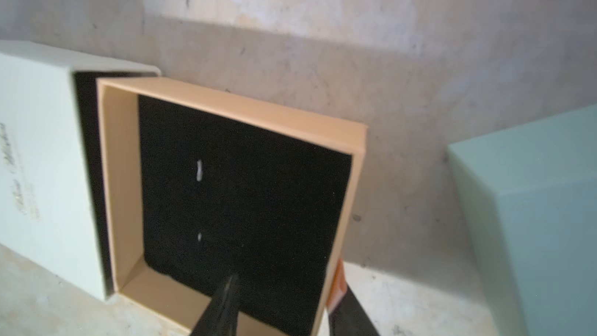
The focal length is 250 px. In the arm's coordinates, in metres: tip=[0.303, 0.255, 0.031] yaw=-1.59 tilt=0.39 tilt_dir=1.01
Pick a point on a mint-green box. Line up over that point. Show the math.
Mint-green box: pixel (564, 211)
Going straight down, the gripper lands at: (299, 249)
Offset right in the image ≈ 0.062 m
Offset up in the image ≈ 0.049 m
Image right, in the arm's axes = (cos(yaw), sin(yaw)) = (cos(-1.59), sin(-1.59)) = (-0.019, -1.000)
Image up, in the arm's axes = (-sin(yaw), cos(yaw)) = (1.000, -0.019)
Move = offset right × image right + offset up × image up = 0.062 × (-0.019, -1.000) + 0.049 × (1.000, -0.019) = (0.048, -0.063) m
New position = tip + move = (0.303, 0.255) + (0.048, -0.063) = (0.351, 0.192) m
Length of the move = √(0.048² + (-0.063)²) = 0.079 m
Already lined up (within 0.02 m)? 0.079 ≥ 0.02, so no
